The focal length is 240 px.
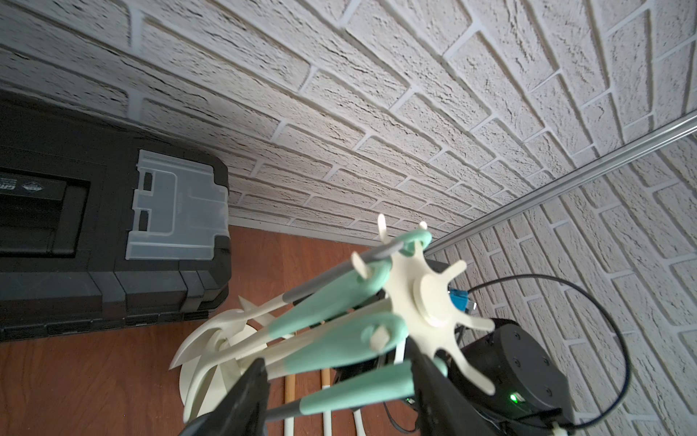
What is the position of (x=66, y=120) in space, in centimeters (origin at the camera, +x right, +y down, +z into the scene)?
(-30.3, -10.7, 26.7)

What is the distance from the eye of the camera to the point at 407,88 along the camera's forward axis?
348 mm

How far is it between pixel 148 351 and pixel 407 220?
63.7cm

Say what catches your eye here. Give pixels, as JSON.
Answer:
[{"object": "grey spatula", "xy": [358, 392]}]

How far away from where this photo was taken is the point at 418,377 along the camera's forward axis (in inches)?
3.42

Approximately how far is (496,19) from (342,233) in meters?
0.529

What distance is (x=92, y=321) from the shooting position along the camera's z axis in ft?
0.861

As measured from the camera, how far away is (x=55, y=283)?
0.700 feet

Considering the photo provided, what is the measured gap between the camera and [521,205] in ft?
2.319

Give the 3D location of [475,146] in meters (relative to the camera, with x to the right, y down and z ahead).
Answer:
(0.263, -0.145, 0.484)

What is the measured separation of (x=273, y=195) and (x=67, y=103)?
0.978 ft

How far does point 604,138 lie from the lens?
52.4cm

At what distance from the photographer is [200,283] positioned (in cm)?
28.2

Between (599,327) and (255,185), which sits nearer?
(255,185)

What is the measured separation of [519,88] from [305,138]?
1.119ft

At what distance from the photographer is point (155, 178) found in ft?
0.951

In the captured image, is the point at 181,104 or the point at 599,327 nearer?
the point at 181,104
